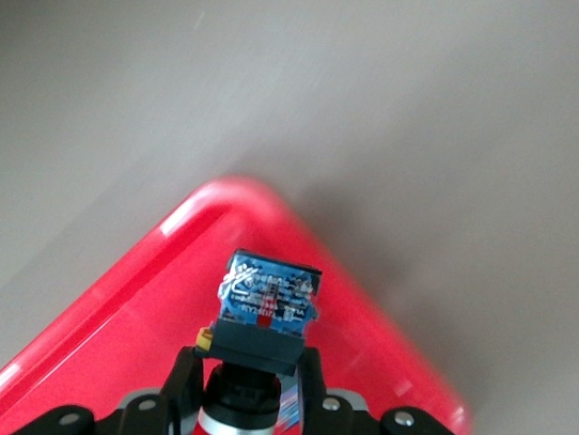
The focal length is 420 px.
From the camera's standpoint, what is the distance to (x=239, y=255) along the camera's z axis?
5.87 inches

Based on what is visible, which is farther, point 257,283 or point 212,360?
point 212,360

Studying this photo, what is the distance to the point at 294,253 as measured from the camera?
26.3 centimetres

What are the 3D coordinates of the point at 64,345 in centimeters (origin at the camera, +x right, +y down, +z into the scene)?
(-15.3, 8.7, 27.6)

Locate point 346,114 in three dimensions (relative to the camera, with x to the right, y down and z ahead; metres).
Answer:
(0.038, -0.069, 0.280)

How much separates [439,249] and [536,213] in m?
0.07

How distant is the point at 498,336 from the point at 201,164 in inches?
9.84

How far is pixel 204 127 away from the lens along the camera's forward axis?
0.900 feet

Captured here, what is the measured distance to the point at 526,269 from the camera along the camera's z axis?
30.6cm

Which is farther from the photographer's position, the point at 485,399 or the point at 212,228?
the point at 485,399

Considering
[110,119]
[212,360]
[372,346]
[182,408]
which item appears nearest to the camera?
[182,408]

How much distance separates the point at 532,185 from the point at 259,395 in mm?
252

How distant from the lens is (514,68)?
284 millimetres

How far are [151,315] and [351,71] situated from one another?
21.8cm

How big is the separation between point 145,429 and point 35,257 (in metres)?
0.23

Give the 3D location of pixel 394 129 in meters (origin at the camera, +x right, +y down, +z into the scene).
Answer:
(0.071, -0.060, 0.284)

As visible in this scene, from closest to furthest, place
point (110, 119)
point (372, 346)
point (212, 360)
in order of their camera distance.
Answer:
point (212, 360)
point (110, 119)
point (372, 346)

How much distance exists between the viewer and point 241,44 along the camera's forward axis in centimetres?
26.9

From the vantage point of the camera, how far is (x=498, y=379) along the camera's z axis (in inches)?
12.46

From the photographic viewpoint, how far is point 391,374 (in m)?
0.31

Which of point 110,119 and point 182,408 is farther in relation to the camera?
point 110,119

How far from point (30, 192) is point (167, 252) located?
0.10 metres

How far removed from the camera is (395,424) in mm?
107
